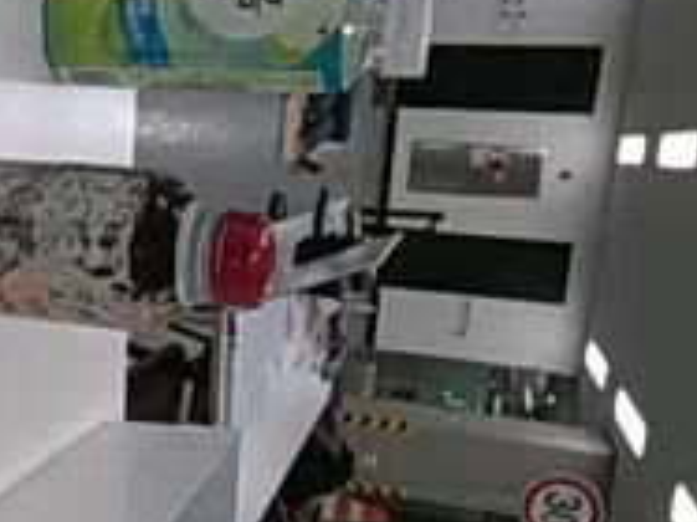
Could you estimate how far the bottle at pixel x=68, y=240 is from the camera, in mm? 285 millimetres.
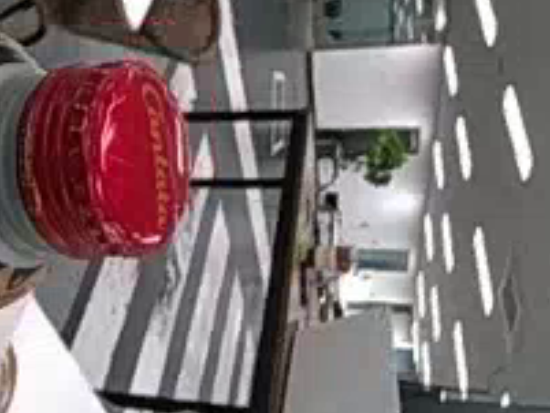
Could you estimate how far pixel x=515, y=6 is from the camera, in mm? 7044 millimetres.
